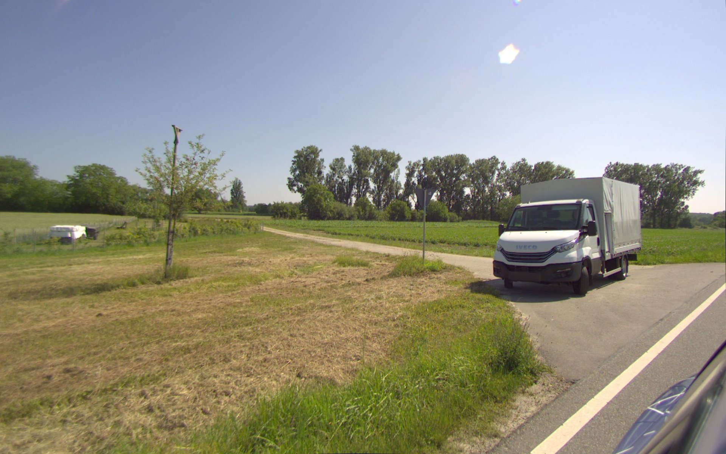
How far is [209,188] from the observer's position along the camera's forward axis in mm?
11461

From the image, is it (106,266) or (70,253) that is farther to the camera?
(70,253)

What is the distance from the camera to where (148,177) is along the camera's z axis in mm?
9898

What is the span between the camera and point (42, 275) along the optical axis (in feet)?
41.0

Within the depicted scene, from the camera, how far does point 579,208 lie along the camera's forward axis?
986cm

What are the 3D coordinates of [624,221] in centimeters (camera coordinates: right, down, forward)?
(765, -2, 1076)

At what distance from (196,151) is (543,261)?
9.45m

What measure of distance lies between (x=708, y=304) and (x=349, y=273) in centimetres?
845

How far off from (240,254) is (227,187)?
878cm

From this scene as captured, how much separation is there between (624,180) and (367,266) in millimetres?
8189

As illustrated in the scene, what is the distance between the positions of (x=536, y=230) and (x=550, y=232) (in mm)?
441

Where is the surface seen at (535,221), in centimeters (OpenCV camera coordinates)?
(503, -4, 1066)

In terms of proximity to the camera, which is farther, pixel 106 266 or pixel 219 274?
pixel 106 266

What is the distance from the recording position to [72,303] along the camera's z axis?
26.4 ft

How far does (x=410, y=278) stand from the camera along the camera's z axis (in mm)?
11490

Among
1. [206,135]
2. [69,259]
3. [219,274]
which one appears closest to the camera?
[206,135]

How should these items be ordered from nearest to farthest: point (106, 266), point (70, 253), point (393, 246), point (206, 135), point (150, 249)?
1. point (206, 135)
2. point (106, 266)
3. point (70, 253)
4. point (150, 249)
5. point (393, 246)

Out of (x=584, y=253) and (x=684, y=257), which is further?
(x=684, y=257)

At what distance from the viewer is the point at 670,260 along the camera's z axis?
16478 millimetres

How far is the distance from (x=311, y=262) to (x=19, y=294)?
857cm

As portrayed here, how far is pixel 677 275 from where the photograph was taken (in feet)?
38.0

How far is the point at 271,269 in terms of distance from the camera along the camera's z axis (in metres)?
13.3

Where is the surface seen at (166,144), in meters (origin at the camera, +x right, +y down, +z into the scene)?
(-5.30, -2.09, 10.40)
